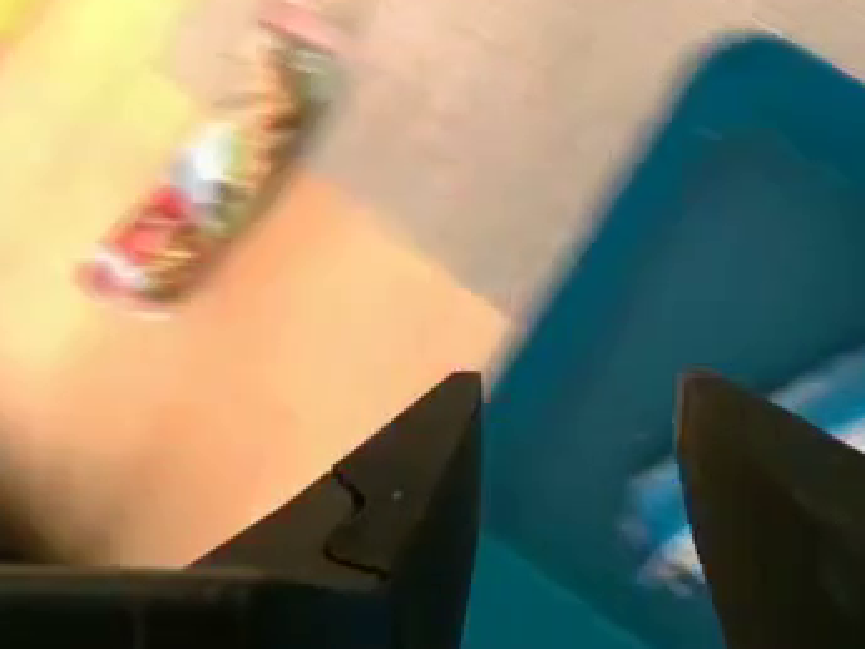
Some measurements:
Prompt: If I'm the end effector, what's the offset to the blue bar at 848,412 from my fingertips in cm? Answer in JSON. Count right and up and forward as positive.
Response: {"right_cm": 10.6, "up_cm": -7.6, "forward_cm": 12.7}

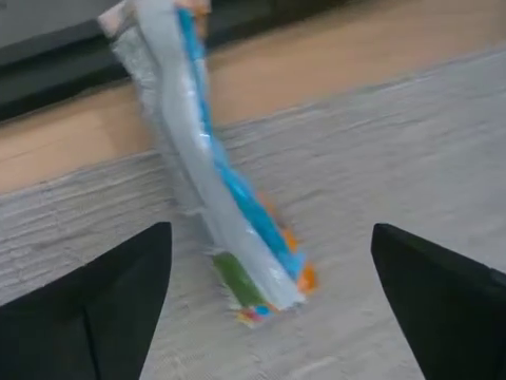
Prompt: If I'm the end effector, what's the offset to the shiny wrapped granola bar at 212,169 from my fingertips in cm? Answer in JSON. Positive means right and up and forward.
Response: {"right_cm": -1.9, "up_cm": 2.2, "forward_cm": 1.3}

